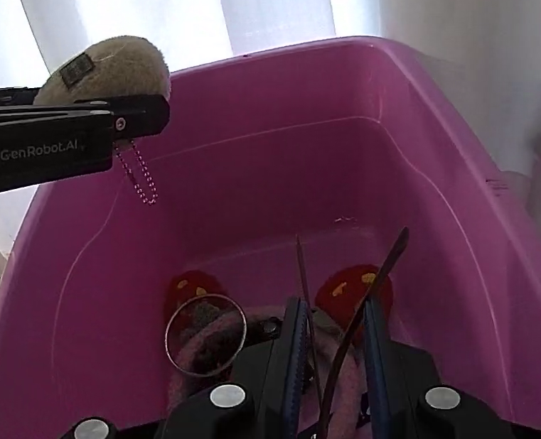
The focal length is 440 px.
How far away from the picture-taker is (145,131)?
0.611ft

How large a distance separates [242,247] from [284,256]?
1.66 inches

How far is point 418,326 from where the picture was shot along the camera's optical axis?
0.312 m

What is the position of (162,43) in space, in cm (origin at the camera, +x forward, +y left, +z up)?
(35.0, 9.7, 15.1)

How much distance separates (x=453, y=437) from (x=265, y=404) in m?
0.037

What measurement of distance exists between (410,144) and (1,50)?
1.169ft

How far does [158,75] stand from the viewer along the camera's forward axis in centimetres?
19.0

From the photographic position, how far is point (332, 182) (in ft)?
1.242

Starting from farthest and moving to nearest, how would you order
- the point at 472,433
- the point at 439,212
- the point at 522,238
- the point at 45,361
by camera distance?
the point at 439,212
the point at 45,361
the point at 522,238
the point at 472,433

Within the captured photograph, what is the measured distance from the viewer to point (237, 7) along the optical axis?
300mm

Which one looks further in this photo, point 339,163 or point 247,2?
point 339,163

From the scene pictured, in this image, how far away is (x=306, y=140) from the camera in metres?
0.353

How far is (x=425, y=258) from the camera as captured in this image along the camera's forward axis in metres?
0.275

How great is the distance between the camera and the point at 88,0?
0.997 ft

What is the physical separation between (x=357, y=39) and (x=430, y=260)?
0.170m

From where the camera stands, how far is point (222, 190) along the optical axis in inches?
14.96

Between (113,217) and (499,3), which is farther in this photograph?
(113,217)

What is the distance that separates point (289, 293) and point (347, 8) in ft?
0.805

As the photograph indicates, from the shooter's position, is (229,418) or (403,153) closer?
(229,418)

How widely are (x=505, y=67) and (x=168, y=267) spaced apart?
32.4cm

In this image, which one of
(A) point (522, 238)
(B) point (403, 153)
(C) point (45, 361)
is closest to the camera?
(A) point (522, 238)

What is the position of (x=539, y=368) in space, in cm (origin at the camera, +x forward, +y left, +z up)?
(13.5, -9.9, -5.7)

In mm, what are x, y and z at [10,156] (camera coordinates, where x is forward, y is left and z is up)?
(110, 76, 17)
